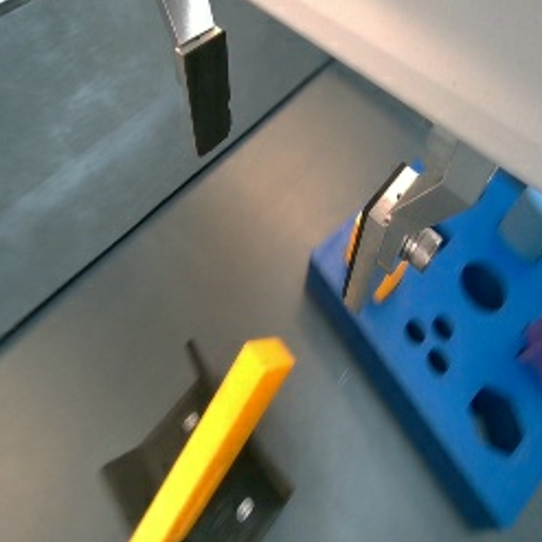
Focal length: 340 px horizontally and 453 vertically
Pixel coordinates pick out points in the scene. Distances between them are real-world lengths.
how far is it point <398, 66> to point <161, 196>
Tell me briefly.

381 millimetres or so.

how far is it point <18, 323> to point <42, 501>
Tell me briefly.

144 millimetres or so.

how far is it point <275, 143> to point <205, 211>
Tell me briefly.

126 millimetres or so.

As seen in the photo, which lies farther from the camera: point <161, 196> or point <42, 501>? Answer in a sentence.

Point <161, 196> is further away.

How far off is point <18, 323> from whoever took this picture? Answer in a sentence.

The camera is 357 millimetres from point <18, 323>.

